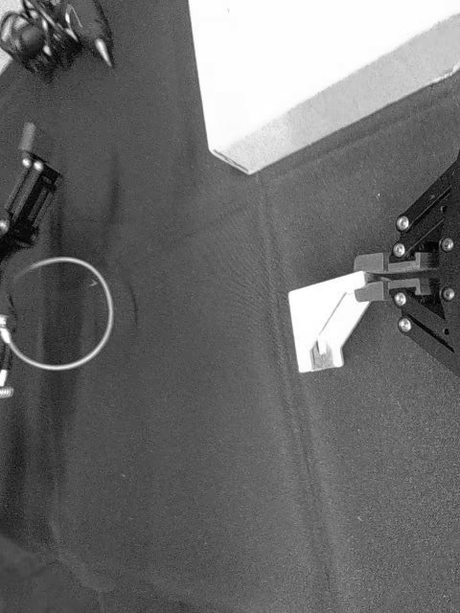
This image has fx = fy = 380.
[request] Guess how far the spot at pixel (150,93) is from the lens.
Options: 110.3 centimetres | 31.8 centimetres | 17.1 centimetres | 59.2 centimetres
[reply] 31.8 centimetres
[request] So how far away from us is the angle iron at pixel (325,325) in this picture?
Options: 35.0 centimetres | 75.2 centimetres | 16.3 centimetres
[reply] 16.3 centimetres
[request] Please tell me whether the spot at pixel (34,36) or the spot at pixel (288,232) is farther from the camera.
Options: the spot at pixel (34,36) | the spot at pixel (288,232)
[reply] the spot at pixel (34,36)
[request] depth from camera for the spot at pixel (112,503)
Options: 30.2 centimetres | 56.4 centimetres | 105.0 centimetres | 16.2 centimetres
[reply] 30.2 centimetres
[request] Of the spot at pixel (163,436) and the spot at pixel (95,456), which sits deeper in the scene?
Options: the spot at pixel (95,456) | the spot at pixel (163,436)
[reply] the spot at pixel (95,456)
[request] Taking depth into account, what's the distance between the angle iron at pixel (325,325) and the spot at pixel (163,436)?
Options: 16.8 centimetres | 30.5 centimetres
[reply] 16.8 centimetres
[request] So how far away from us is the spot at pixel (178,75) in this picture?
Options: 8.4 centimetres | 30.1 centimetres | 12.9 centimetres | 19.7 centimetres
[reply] 30.1 centimetres
